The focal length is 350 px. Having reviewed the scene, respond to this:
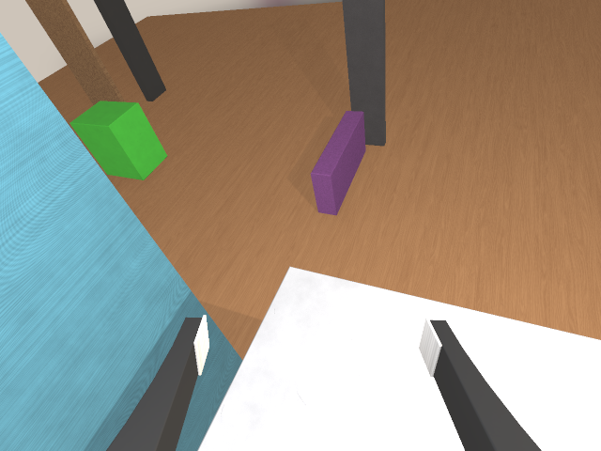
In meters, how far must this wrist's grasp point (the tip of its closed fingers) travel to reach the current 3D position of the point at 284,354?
0.41

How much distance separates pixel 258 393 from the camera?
485mm

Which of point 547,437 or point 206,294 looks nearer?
point 547,437

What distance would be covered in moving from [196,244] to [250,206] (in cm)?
35.6

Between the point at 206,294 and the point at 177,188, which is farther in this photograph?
the point at 177,188

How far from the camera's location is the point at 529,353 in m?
0.46

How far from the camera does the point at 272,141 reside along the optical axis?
2369mm

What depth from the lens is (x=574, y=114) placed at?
200.4cm

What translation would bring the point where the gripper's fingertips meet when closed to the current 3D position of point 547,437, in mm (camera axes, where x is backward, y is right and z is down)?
(-258, 271, 195)

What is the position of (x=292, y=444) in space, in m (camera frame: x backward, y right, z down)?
(-0.436, -0.010, 0.270)

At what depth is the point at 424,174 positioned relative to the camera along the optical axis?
1889 millimetres

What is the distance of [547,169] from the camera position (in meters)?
1.75

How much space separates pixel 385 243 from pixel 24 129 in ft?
4.51

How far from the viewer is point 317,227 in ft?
5.79

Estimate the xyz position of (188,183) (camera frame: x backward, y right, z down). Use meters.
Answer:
(-2.215, -0.702, -0.261)

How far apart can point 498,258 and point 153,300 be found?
4.354ft

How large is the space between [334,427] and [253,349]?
6.21 inches

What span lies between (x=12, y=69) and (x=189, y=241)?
4.625 feet

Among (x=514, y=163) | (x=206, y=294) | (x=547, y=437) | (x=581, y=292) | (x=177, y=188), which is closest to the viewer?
(x=547, y=437)

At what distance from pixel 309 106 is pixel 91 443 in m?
2.34

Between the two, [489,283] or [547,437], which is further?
[489,283]

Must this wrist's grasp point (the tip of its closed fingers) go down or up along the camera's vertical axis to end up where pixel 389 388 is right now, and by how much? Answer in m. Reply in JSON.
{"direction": "down", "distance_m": 0.170}

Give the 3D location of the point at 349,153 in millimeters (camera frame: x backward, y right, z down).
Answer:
(-1820, 253, -369)

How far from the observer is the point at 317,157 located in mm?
2159

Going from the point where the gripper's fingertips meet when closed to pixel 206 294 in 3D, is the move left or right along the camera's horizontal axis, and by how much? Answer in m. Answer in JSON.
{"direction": "left", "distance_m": 0.435}

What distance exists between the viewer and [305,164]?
2.13 meters

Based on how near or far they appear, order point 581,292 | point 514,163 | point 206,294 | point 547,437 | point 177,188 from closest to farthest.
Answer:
point 547,437
point 581,292
point 206,294
point 514,163
point 177,188
